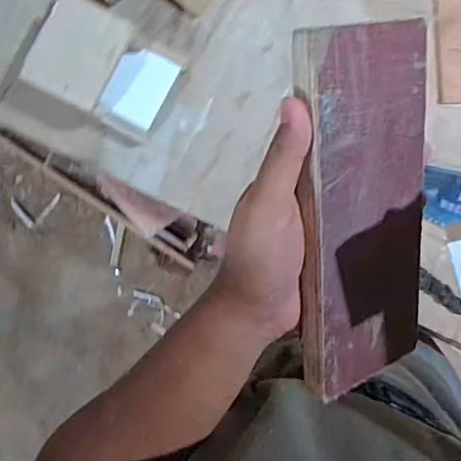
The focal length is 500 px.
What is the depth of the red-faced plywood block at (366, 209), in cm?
29.2
